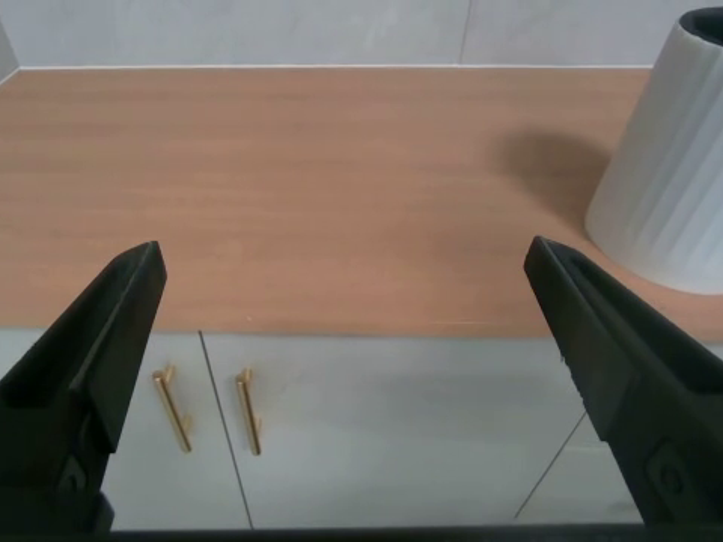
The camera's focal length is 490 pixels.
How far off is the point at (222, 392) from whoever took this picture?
0.494 metres
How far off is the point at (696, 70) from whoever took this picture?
0.373 metres
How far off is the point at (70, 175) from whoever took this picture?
0.561 metres
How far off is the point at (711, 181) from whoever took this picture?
0.397 metres
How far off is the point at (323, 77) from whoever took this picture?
0.834 metres
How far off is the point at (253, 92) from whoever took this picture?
0.774 metres
